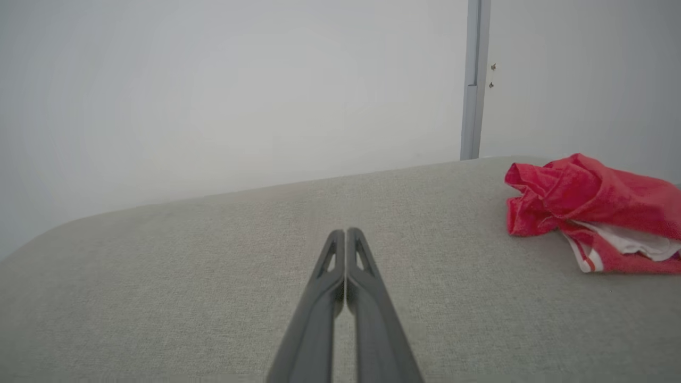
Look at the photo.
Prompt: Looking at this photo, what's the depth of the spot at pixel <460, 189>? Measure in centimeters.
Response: Around 34 cm.

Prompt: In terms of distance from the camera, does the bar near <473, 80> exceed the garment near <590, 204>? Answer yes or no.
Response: Yes.

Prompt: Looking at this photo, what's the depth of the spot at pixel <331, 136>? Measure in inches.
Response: Around 24 in.

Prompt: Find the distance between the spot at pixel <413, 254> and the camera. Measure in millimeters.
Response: Around 258 mm.

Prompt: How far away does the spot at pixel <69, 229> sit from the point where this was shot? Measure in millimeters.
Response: Around 481 mm.

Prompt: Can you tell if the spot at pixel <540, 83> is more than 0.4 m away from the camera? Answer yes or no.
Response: Yes.

